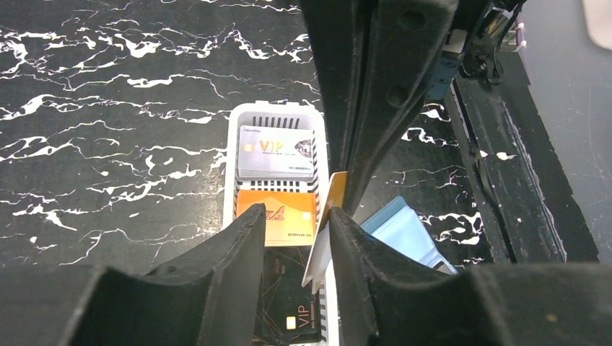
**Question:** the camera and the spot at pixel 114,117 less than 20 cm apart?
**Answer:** No.

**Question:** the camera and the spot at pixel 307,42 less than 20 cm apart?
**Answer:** No.

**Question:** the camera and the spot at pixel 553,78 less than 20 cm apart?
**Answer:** No.

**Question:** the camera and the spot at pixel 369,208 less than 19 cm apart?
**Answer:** No.

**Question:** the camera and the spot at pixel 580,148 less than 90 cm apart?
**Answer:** Yes.

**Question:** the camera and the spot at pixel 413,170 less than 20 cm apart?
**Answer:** No.

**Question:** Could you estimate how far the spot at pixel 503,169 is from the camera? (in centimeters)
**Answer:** About 42.9 cm.

